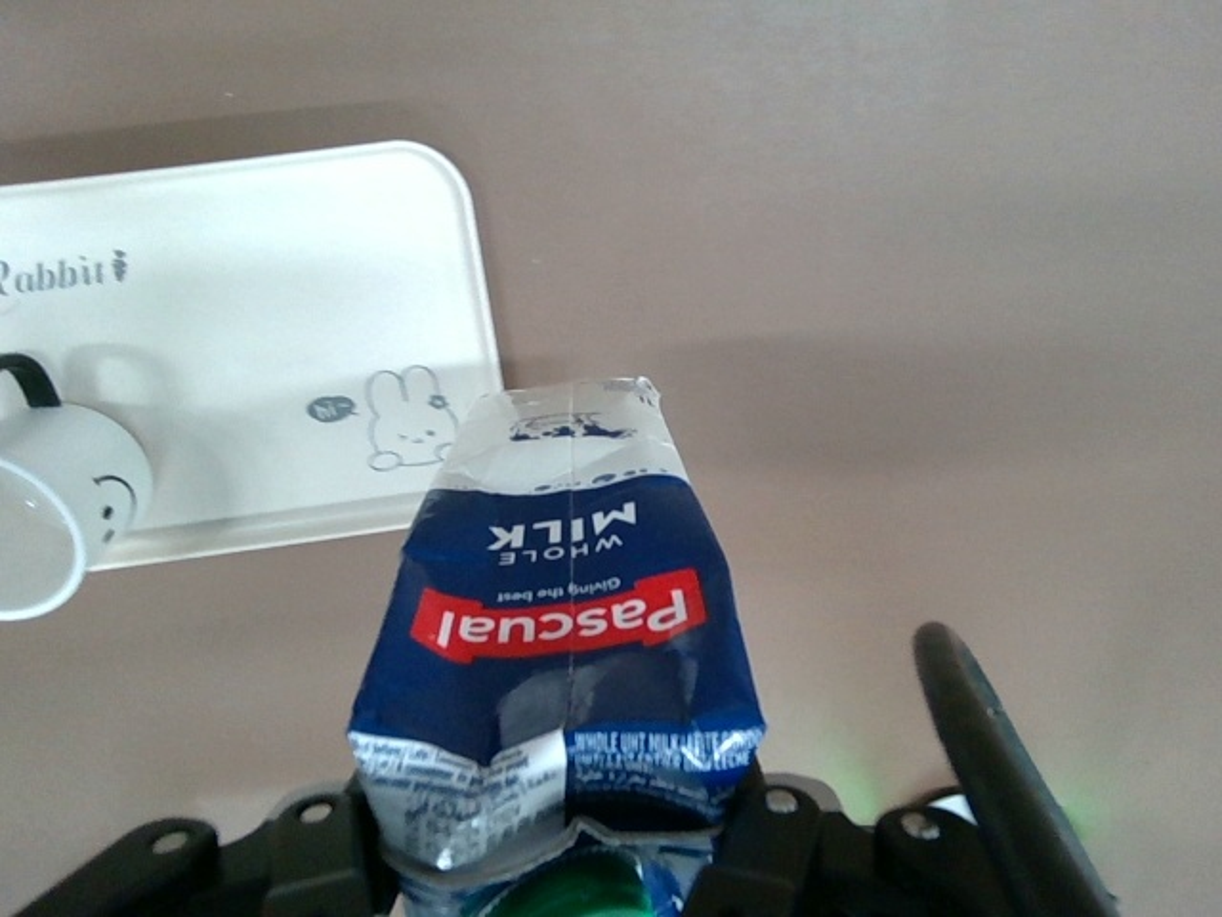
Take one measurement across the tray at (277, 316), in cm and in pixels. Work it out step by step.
Actual size ≈ 25.1 cm
Edge pixels: (52, 377), (492, 322)
Size in the image = √((492 − 52)² + (377 − 322)²) = 443 px
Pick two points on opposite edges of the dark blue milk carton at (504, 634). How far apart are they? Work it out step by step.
Actual size ≈ 6.9 cm
Edge pixels: (370, 667), (728, 580)
Size in the image = √((728 − 370)² + (667 − 580)²) = 368 px
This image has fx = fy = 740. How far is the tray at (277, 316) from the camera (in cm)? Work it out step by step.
Depth = focal length × actual size / size in the image = 740 × 25.1 / 443 = 41.9 cm
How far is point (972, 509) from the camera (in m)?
0.508
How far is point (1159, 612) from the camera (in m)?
0.557
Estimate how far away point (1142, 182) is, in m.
0.430
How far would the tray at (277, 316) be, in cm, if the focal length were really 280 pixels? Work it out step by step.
Depth = focal length × actual size / size in the image = 280 × 25.1 / 443 = 15.9 cm
